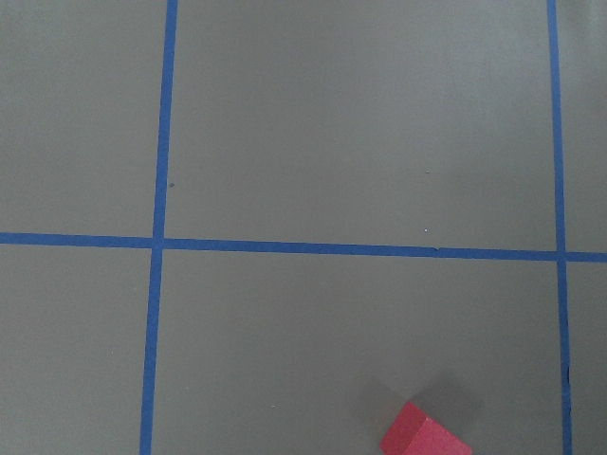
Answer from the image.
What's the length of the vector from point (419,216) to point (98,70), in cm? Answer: around 34.2 cm
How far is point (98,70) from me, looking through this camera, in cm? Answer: around 41.9 cm
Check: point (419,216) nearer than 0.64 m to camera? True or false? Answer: true
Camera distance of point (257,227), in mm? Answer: around 422 mm
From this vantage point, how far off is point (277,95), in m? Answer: around 0.436 m
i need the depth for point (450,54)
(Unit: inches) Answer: around 18.2 in
